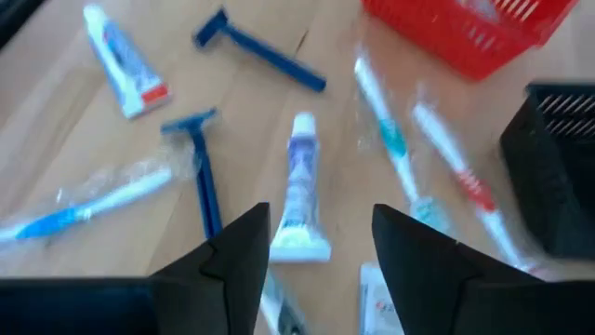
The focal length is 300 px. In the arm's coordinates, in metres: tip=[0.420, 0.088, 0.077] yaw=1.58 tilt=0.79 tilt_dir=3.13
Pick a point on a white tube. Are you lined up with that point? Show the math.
White tube: at (300, 245)
Where the gripper would land if lowered straight down: (311, 248)
Gap right in the picture ~ -0.006 m
Gap up in the picture ~ 0.002 m
Picture right, in the arm's axes = (cos(yaw), sin(yaw)) = (cos(1.58), sin(1.58)) = (-0.009, 1.000)
Picture up, in the arm's axes = (-sin(yaw), cos(yaw)) = (-1.000, -0.009)
Move = gap right * picture right + gap up * picture up = -0.006 * (-0.009, 1.000) + 0.002 * (-1.000, -0.009) = (-0.002, -0.006) m
Target = tip + move = (0.420, 0.088) + (-0.002, -0.006) = (0.418, 0.082) m
Distance to move = sqrt((-0.002)**2 + (-0.006)**2) = 0.006 m
Lined up (within 0.02 m)? 0.006 < 0.02, so yes
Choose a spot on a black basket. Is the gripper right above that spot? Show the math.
Black basket: at (548, 136)
Where the gripper would land if lowered straight down: (311, 248)
Gap right in the picture ~ 0.135 m
Gap up in the picture ~ 0.060 m
Picture right, in the arm's axes = (cos(yaw), sin(yaw)) = (cos(1.58), sin(1.58)) = (-0.009, 1.000)
Picture up, in the arm's axes = (-sin(yaw), cos(yaw)) = (-1.000, -0.009)
Move = gap right * picture right + gap up * picture up = 0.135 * (-0.009, 1.000) + 0.060 * (-1.000, -0.009) = (-0.061, 0.134) m
Target = tip + move = (0.420, 0.088) + (-0.061, 0.134) = (0.359, 0.222) m
Distance to move = sqrt((-0.061)**2 + 0.134**2) = 0.147 m
Lined up (within 0.02 m)? 0.147 >= 0.02, so no
